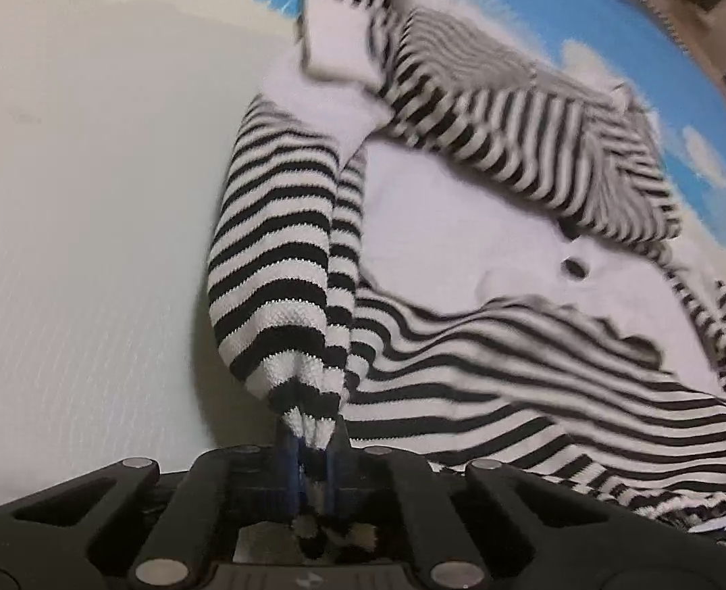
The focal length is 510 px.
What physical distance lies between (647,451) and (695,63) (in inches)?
52.97

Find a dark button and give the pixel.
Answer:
(574,265)

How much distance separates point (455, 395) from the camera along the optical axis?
259 millimetres

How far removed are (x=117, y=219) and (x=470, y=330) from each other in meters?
0.203

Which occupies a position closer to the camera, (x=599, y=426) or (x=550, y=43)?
(x=599, y=426)

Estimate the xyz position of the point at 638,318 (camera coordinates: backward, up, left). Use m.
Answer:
(-0.359, -0.018, -0.223)

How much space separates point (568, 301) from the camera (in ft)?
1.100

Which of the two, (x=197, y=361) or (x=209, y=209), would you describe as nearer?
(x=197, y=361)

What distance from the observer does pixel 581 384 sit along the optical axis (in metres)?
0.304

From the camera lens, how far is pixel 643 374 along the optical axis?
336 mm

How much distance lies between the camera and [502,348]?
287 millimetres

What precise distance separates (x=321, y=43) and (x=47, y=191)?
0.225m

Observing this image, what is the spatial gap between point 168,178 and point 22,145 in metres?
0.092

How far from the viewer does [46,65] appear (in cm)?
25.6

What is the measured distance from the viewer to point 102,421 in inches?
7.45

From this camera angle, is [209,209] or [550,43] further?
[550,43]

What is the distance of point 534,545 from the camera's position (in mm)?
66

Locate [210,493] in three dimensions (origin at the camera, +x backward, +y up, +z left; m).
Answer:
(-0.081, -0.035, 0.027)
